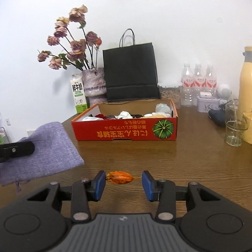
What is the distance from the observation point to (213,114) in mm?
488

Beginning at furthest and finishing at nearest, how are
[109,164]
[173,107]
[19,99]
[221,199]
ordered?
[19,99], [173,107], [109,164], [221,199]

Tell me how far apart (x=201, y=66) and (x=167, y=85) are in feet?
0.736

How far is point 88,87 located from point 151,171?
0.577 m

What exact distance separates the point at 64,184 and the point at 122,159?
14.9 cm

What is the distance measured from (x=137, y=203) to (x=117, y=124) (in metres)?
0.239

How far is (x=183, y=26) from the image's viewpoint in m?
0.566

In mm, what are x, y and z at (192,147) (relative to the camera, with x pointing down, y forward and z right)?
(54, 352, 177)

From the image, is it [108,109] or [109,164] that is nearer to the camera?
[109,164]

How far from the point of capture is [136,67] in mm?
629

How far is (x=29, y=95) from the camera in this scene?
1.023 m

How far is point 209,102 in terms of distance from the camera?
1.871ft

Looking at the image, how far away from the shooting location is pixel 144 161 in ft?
1.070

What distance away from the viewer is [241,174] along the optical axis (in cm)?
22.5

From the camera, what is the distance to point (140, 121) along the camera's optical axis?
0.392m

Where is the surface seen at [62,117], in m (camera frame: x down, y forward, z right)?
(-0.071, 1.009, -0.476)

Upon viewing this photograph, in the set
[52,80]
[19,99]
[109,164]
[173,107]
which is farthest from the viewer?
[19,99]

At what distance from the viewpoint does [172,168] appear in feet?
0.953

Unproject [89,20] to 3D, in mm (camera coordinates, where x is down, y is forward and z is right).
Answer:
(-635, 673, -209)

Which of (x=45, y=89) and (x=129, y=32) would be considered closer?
(x=129, y=32)

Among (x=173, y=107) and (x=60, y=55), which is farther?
(x=60, y=55)

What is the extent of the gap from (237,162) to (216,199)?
300mm

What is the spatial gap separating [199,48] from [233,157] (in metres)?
0.578
